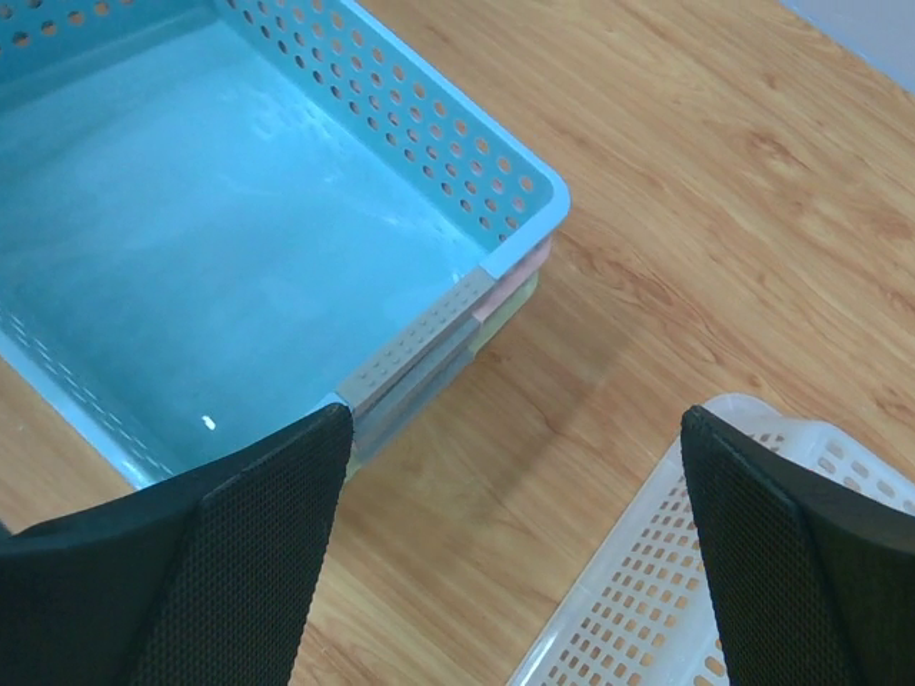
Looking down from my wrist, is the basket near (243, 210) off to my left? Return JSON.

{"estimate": true}

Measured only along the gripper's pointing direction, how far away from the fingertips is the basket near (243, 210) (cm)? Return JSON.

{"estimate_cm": 20.9}

